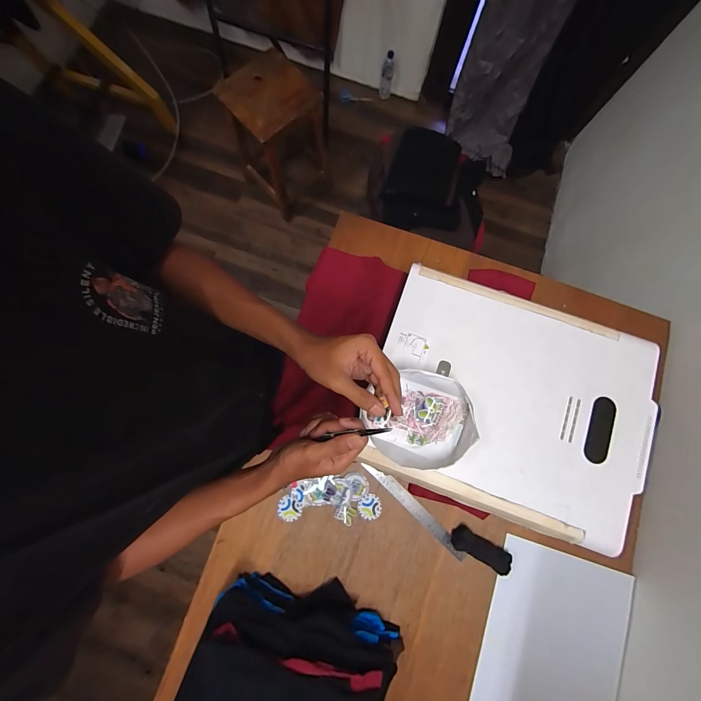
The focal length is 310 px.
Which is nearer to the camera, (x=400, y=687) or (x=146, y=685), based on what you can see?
(x=400, y=687)

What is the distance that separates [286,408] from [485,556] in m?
0.549

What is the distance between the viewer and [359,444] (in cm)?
36.0

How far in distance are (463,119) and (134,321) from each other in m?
2.066

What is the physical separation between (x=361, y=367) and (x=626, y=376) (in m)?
0.542

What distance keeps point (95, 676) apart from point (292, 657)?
4.939 ft

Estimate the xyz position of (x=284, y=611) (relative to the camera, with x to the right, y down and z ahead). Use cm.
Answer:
(-13.1, 51.5, 60.9)

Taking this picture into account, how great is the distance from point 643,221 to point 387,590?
2.037 metres

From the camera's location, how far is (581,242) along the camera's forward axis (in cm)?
175.6

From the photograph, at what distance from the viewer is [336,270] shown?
77.9 cm

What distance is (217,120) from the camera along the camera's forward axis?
1639 millimetres

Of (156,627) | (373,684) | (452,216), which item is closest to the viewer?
(373,684)

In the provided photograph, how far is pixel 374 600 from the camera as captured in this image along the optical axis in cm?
66.5

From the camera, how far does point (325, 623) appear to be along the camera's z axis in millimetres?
590

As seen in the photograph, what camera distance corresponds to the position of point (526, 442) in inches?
22.38

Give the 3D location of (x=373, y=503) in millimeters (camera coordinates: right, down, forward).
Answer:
(51, 344, 698)

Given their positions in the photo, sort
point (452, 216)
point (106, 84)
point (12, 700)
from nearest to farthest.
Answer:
point (12, 700)
point (452, 216)
point (106, 84)

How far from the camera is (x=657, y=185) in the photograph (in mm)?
1499

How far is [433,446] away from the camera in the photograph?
0.553m

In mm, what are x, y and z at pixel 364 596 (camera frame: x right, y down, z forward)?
(29, 531, 668)

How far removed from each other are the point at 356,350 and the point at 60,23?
82.09 inches

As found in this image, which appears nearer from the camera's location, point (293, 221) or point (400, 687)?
point (400, 687)

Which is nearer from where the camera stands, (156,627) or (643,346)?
(643,346)
